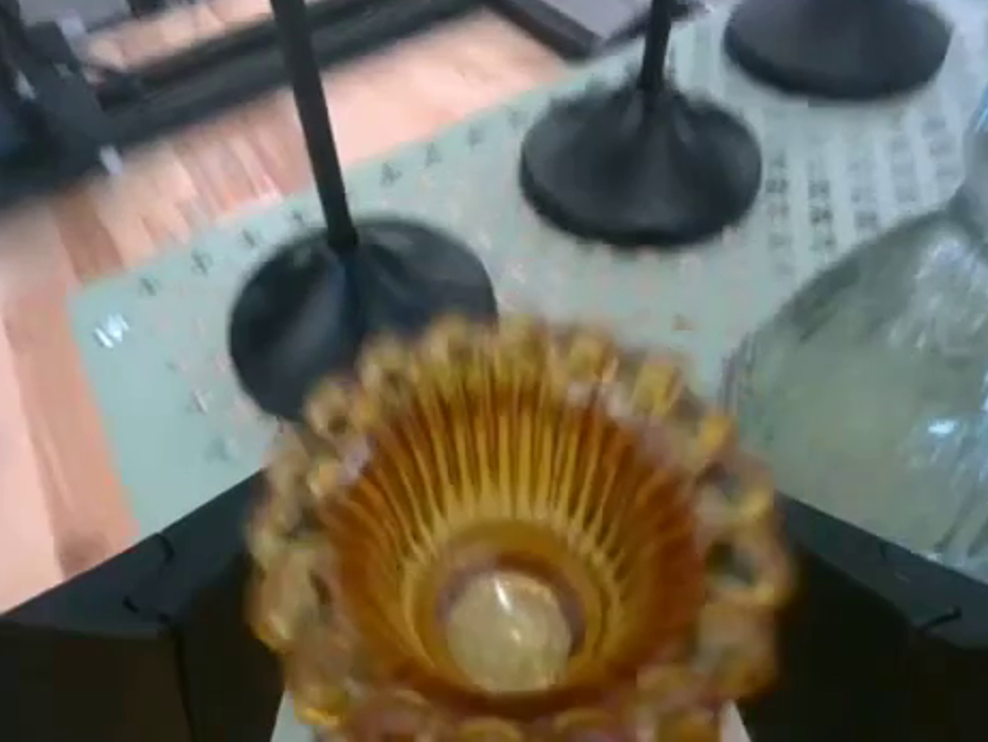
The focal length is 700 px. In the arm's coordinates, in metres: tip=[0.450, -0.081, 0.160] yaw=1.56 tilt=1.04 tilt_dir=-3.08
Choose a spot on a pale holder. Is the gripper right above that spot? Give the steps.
Pale holder: pixel (978, 378)
Going straight down, the gripper lands at: (517, 727)
Gap right in the image ≈ 0.078 m
Gap up in the image ≈ 0.015 m
Image right, in the arm's axes = (cos(yaw), sin(yaw)) = (cos(1.56), sin(1.56)) = (0.011, 1.000)
Image up, in the arm's axes = (-sin(yaw), cos(yaw)) = (-1.000, 0.011)
Move = gap right × image right + gap up × image up = 0.078 × (0.011, 1.000) + 0.015 × (-1.000, 0.011) = (-0.014, 0.078) m
Goal = tip + move = (0.450, -0.081) + (-0.014, 0.078) = (0.436, -0.003) m
Distance to move = √((-0.014)² + 0.078²) = 0.079 m
Lined up (within 0.02 m)? 0.079 ≥ 0.02, so no
